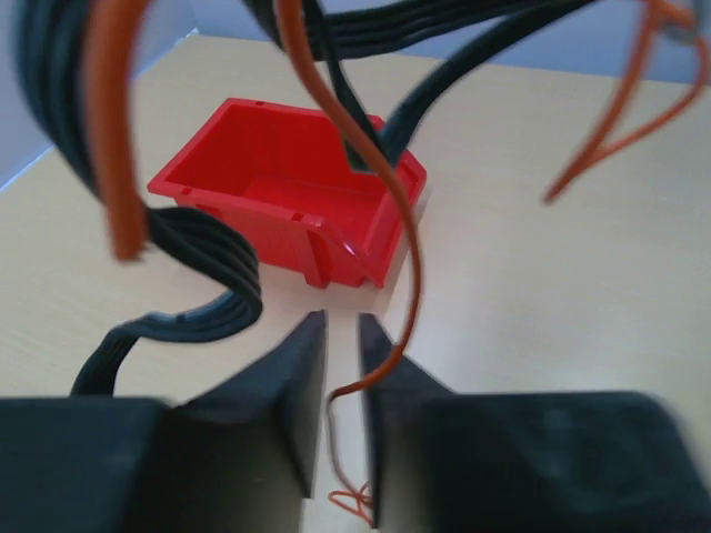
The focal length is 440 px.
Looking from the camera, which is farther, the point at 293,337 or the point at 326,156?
the point at 326,156

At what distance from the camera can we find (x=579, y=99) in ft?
1.53

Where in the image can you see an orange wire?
(411,245)

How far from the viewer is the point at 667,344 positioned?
29.0 centimetres

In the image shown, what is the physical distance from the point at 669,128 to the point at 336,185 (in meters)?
0.34

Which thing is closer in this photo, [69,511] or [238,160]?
[69,511]

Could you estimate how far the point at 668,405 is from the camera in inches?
10.47

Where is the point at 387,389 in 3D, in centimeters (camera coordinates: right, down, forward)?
(0.5, 2.2, 8.1)

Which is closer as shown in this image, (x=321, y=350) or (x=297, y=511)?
(x=297, y=511)

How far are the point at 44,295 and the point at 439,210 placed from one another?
1.125 feet

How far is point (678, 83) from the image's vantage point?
0.47 m

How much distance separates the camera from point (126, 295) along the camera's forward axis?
35.3 cm

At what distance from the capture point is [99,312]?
0.34 metres

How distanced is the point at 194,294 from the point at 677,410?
34.4cm

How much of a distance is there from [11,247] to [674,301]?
0.56 meters

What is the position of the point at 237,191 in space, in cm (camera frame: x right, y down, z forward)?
(-11.2, -7.5, 40.0)

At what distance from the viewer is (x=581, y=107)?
458 millimetres

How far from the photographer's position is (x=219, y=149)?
364mm
